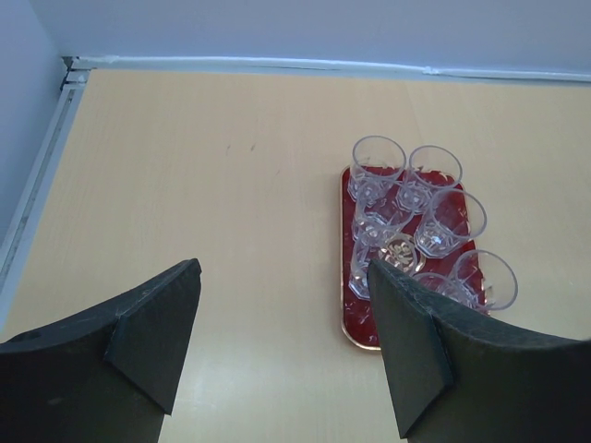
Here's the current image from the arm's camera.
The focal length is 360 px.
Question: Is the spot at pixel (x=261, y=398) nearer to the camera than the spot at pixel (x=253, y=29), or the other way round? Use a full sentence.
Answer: The spot at pixel (x=253, y=29) and the spot at pixel (x=261, y=398) differ in depth, and the closer of them is the spot at pixel (x=261, y=398).

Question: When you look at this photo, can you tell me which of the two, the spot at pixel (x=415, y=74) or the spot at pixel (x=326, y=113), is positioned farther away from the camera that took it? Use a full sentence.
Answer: From the camera's viewpoint, the farther of the spot at pixel (x=415, y=74) and the spot at pixel (x=326, y=113) is the spot at pixel (x=415, y=74).

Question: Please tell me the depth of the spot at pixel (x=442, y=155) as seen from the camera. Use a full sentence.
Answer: The camera sees the spot at pixel (x=442, y=155) at a depth of 51.9 cm.

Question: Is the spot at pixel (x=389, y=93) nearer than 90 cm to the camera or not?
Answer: yes

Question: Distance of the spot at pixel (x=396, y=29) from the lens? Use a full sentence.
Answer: The estimated depth of the spot at pixel (x=396, y=29) from the camera is 57.4 cm.

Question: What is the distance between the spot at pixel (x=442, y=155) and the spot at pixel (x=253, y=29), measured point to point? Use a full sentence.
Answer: A string stretched from the spot at pixel (x=442, y=155) to the spot at pixel (x=253, y=29) would measure 35.0 cm.

